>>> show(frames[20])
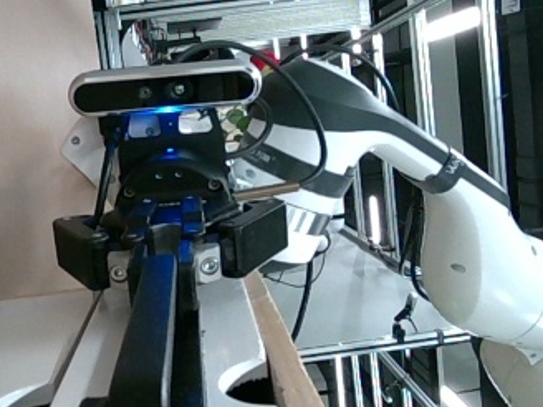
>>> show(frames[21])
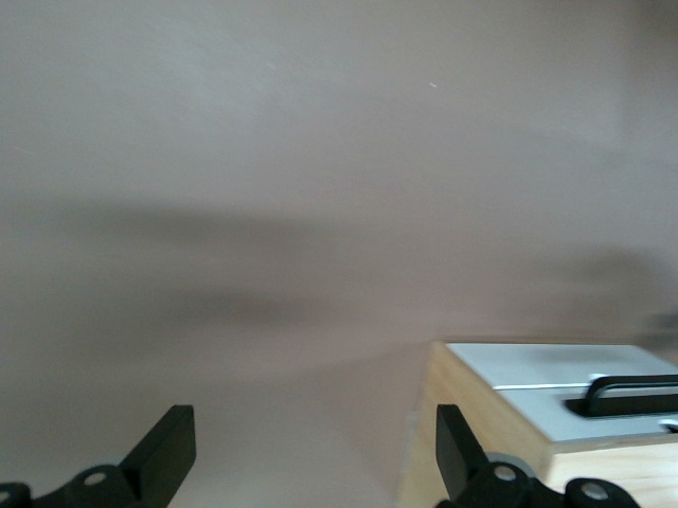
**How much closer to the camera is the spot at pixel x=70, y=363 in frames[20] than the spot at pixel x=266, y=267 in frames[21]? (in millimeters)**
147 mm

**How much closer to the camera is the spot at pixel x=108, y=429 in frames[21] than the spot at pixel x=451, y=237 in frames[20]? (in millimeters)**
195 mm

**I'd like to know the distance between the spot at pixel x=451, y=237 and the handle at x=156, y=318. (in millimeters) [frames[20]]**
473 mm

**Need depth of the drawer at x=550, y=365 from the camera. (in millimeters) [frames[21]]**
491 mm

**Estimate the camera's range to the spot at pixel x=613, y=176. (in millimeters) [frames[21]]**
524 mm

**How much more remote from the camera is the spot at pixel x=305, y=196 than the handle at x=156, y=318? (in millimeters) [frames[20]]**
344 mm

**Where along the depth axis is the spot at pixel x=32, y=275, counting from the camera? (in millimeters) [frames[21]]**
361 mm

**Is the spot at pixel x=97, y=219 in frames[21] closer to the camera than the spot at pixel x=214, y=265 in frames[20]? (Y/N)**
N

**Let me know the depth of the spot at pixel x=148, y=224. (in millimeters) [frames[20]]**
304 mm

